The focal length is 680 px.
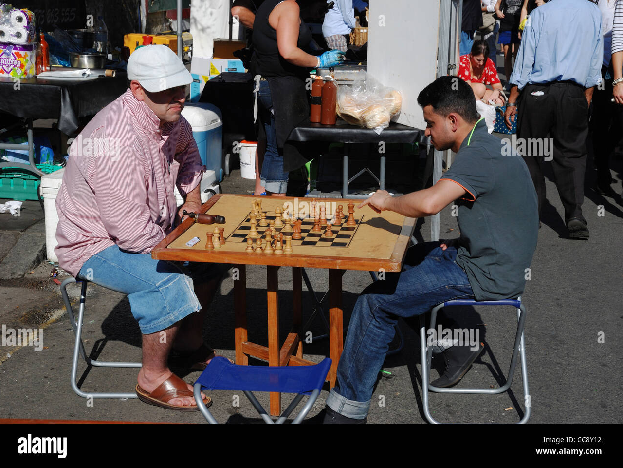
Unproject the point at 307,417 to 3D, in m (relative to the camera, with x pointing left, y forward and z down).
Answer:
(0.02, 3.39, 0.91)

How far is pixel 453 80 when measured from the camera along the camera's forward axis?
10.4 feet

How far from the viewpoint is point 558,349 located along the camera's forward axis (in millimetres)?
4035

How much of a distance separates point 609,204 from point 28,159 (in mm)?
5598

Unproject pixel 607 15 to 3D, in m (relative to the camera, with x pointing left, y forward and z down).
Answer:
(-2.85, 6.58, -2.10)

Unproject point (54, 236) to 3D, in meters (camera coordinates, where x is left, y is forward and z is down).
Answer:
(1.94, 5.14, 0.02)

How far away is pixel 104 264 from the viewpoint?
10.8 ft

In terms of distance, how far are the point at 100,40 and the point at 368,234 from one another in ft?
21.8

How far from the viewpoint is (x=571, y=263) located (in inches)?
212

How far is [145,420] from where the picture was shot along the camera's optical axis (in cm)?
332

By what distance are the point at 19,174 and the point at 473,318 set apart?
429 cm

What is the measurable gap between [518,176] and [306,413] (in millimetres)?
1456

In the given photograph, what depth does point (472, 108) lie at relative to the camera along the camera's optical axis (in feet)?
10.4

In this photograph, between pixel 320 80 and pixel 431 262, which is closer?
pixel 431 262

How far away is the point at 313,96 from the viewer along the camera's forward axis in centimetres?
555

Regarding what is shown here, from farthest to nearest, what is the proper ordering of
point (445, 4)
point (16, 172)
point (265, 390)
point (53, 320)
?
point (16, 172), point (445, 4), point (53, 320), point (265, 390)

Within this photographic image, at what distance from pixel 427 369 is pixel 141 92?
1.93 metres

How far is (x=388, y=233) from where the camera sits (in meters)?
3.23

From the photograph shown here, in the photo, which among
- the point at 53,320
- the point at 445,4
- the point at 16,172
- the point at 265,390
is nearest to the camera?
the point at 265,390

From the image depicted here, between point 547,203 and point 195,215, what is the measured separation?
4.60 m

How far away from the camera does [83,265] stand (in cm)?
334

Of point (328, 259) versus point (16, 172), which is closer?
point (328, 259)
